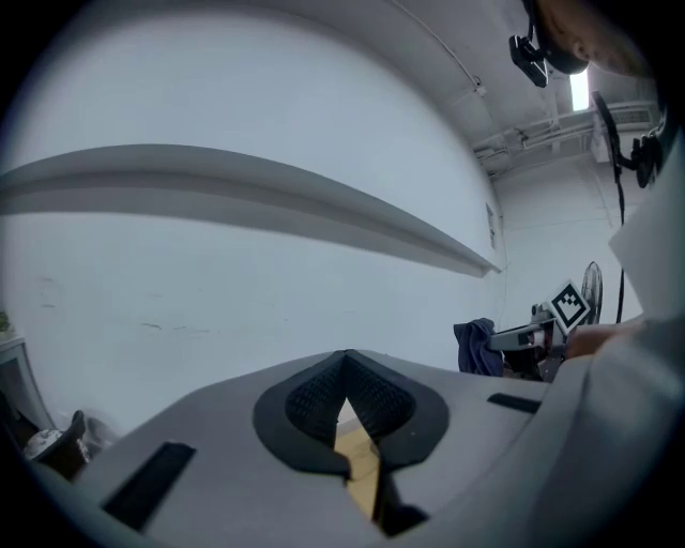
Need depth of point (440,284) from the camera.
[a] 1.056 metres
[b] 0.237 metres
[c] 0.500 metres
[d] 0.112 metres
a
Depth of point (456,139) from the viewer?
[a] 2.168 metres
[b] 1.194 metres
b
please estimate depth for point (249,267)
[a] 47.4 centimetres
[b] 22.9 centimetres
a
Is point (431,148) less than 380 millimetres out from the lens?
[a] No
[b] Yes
a
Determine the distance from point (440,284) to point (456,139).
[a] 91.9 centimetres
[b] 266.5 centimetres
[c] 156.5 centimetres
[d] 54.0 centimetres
c
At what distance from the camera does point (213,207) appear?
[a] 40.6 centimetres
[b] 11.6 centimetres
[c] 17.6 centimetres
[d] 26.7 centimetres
a
